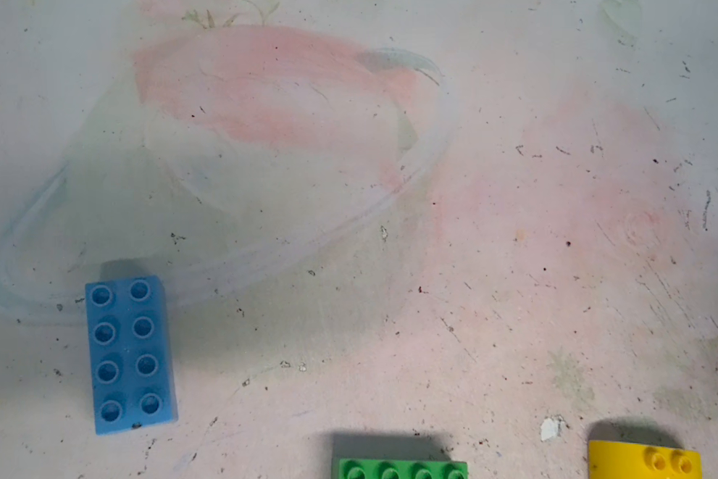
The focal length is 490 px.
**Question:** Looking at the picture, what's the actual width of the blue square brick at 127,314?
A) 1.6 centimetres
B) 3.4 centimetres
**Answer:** B) 3.4 centimetres

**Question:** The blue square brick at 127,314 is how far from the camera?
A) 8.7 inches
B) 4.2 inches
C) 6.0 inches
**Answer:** A) 8.7 inches

